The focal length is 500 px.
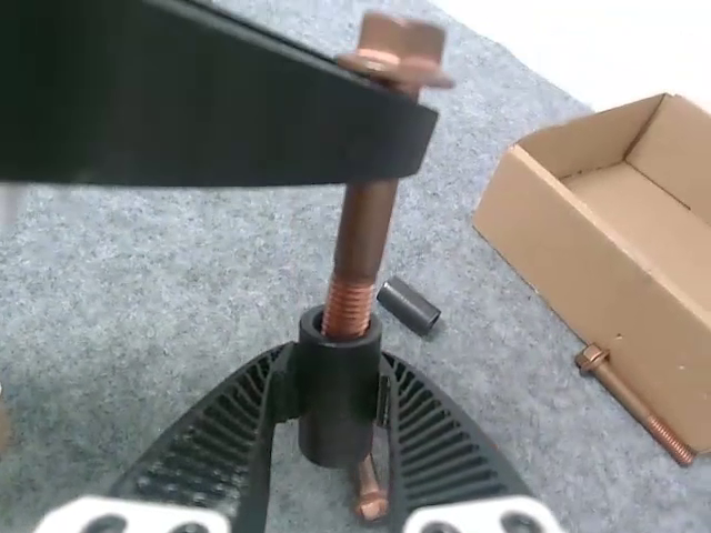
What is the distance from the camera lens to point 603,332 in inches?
11.25

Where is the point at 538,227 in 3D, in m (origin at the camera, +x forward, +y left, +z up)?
(0.299, -0.102, 0.024)

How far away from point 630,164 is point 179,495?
1.454 ft

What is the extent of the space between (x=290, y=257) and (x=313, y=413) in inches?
7.61

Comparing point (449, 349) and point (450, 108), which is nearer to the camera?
point (449, 349)

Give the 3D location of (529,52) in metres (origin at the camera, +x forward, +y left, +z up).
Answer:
(0.507, -0.164, 0.216)

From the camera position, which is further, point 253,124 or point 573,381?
point 573,381

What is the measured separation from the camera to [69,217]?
28.9 centimetres

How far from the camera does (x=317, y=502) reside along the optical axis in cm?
22.2

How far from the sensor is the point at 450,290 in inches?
12.14

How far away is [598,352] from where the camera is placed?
0.915ft

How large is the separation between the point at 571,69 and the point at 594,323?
0.303 meters

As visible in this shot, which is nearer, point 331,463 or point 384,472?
point 331,463

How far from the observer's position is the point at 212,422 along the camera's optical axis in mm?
91

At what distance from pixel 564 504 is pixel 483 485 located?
194 millimetres

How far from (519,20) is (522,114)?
0.401 ft

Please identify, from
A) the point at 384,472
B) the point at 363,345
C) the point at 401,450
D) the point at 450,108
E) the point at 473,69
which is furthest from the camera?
the point at 473,69

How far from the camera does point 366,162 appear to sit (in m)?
0.084

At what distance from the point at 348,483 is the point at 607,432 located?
0.468 ft

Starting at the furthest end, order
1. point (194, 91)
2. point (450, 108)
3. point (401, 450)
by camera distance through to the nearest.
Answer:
point (450, 108)
point (401, 450)
point (194, 91)

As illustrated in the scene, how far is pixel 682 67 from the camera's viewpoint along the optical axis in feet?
1.370

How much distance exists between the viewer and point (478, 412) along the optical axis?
0.262m

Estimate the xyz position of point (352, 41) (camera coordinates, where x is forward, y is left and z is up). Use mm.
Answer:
(469, 13, 210)
